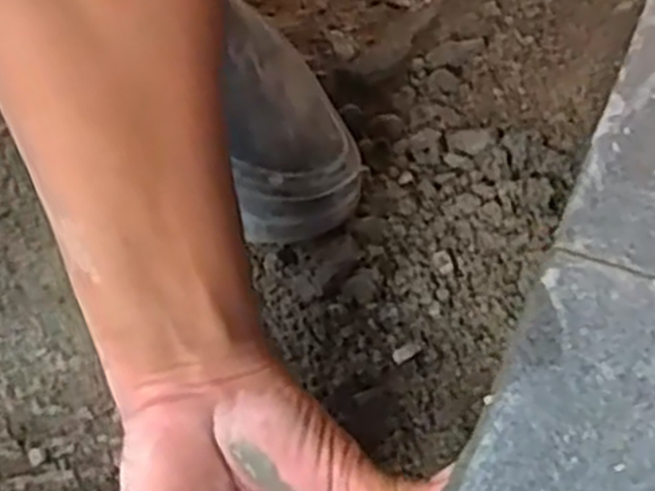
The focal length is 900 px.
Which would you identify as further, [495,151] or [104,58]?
[495,151]

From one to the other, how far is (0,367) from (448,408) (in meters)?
0.199

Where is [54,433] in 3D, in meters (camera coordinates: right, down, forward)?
(-0.111, 0.080, 0.414)

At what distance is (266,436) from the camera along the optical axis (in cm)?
34.0

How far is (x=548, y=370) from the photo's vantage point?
1.028 ft

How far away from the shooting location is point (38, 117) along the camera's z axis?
0.318 m

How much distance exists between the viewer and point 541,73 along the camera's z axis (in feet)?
1.814

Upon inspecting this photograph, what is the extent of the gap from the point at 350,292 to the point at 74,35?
19.4cm

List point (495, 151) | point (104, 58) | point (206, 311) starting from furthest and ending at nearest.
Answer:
1. point (495, 151)
2. point (206, 311)
3. point (104, 58)

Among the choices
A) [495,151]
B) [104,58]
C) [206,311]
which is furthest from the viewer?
[495,151]

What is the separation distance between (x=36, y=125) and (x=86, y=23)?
1.52 inches

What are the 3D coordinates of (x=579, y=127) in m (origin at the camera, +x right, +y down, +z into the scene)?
(0.154, -0.072, 0.533)

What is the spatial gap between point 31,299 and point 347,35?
22.6 centimetres

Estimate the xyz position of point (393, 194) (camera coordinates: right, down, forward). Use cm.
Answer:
(3.7, -2.7, 48.8)

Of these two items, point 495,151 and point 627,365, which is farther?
point 495,151

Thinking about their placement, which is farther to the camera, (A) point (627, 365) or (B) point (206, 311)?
(B) point (206, 311)

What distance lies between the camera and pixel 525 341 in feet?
1.060

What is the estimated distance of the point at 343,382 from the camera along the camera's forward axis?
0.433 metres

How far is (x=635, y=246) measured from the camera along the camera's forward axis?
0.341 metres

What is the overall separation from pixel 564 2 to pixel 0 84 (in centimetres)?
39.1

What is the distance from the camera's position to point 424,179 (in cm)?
50.4

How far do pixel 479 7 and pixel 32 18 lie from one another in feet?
1.085

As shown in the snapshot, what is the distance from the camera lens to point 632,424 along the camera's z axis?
298 millimetres
